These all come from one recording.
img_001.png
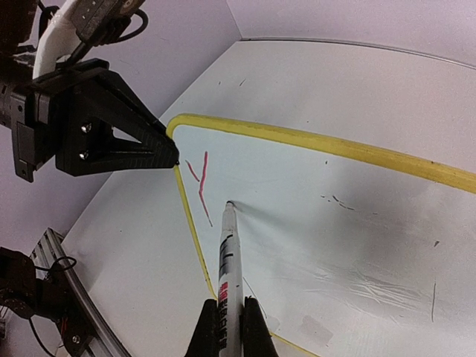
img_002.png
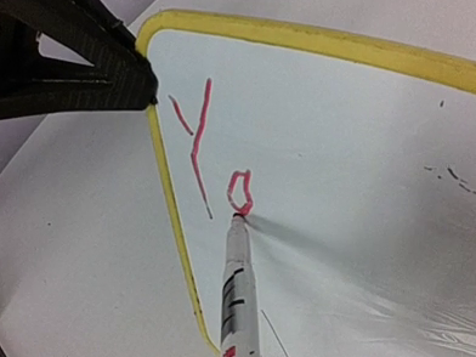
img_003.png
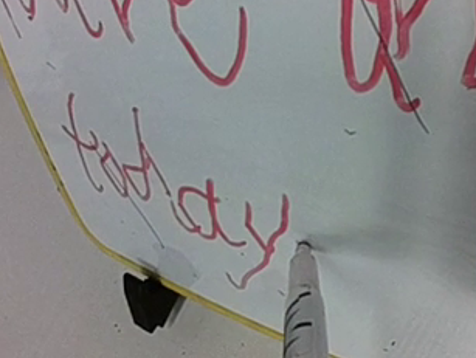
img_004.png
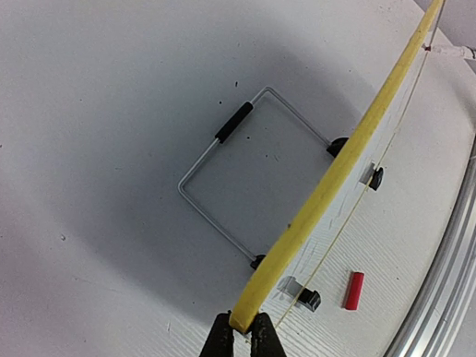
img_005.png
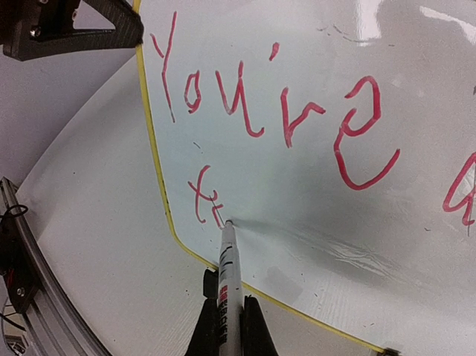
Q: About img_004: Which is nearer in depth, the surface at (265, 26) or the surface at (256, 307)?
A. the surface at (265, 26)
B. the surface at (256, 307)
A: B.
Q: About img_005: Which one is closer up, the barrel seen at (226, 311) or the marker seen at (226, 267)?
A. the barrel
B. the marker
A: A.
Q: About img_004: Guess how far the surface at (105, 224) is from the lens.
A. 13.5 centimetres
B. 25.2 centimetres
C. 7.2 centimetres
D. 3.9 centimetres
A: B.
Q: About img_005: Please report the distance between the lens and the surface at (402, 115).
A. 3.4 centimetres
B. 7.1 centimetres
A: B.
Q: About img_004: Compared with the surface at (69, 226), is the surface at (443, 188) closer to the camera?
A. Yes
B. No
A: B.
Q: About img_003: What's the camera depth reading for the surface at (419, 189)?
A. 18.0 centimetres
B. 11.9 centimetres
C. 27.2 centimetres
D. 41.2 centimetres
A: B.
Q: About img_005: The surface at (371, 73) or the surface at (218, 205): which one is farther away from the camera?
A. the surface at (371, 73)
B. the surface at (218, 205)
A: B.
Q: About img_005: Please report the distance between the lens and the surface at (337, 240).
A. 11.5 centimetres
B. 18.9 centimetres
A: A.
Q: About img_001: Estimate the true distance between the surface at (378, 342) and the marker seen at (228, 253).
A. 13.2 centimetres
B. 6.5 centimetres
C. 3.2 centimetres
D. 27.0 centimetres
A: A.
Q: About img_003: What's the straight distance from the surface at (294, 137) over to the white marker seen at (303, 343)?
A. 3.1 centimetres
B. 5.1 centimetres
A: B.
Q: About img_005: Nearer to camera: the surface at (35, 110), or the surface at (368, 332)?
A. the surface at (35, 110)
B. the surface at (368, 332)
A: B.
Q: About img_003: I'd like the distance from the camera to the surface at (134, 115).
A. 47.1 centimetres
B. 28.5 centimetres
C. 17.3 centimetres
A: C.
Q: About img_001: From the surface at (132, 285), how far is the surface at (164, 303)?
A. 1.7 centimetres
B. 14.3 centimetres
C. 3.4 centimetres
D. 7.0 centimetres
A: D.
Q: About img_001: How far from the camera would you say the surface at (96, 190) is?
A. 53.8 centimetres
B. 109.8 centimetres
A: A.
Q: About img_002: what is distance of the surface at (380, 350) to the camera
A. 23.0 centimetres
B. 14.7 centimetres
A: B.
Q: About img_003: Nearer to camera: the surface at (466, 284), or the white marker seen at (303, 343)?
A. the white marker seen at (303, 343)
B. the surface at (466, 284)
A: A.
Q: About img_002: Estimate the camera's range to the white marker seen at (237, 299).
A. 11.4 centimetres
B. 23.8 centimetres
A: A.
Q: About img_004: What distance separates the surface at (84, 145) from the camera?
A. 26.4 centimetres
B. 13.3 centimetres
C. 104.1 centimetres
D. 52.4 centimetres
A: A.
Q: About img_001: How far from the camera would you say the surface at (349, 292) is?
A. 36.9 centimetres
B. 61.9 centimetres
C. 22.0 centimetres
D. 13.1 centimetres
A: D.
